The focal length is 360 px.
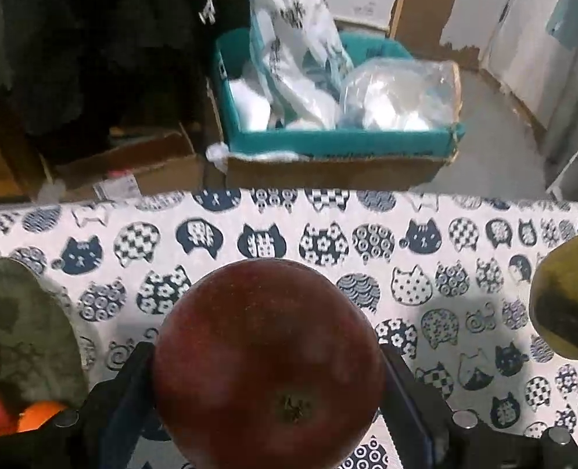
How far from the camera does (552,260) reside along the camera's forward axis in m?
0.151

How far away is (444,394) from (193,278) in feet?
0.716

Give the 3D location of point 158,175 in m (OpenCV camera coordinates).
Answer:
(-0.232, -0.109, 0.605)

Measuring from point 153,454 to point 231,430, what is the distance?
6.02 inches

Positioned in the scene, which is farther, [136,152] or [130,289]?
[136,152]

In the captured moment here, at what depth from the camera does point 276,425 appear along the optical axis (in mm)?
72

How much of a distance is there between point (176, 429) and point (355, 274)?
0.758 feet

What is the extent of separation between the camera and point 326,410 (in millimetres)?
76

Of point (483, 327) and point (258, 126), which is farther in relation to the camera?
point (258, 126)

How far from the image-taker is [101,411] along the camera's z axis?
0.226ft

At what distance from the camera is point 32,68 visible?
12.85 inches

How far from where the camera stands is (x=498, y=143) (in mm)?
1192

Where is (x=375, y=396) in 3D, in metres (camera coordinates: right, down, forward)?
(0.024, 0.043, 0.086)

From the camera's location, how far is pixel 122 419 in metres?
0.072

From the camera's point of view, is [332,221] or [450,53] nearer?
[332,221]

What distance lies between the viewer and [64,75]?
0.369 m

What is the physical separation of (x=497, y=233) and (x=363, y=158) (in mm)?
203

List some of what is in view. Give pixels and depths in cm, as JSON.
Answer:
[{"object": "plate", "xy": [33, 320], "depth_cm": 21.9}, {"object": "tablecloth", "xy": [439, 232], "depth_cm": 32.4}, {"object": "apple", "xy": [269, 372], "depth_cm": 7.4}]
